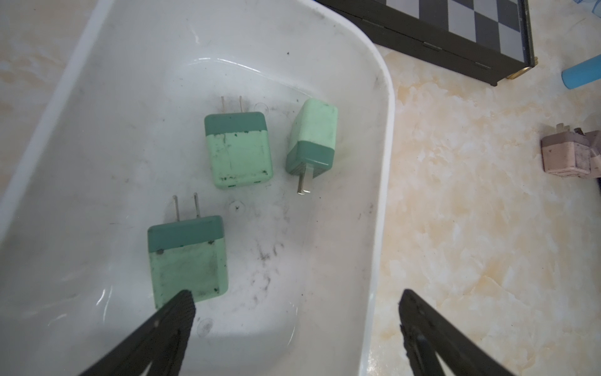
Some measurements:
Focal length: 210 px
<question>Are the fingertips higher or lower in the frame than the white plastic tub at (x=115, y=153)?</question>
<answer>lower</answer>
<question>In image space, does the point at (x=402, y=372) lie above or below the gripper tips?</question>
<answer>below</answer>
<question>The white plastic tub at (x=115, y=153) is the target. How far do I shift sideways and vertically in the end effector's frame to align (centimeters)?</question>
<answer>left 10.7 centimeters, up 4.8 centimeters</answer>
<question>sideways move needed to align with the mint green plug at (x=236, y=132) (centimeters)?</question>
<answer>left 4.1 centimeters</answer>
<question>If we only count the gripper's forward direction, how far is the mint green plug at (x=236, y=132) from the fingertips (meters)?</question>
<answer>approximately 0.077 meters</answer>
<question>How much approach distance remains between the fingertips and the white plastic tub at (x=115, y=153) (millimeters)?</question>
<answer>approximately 55 millimeters</answer>
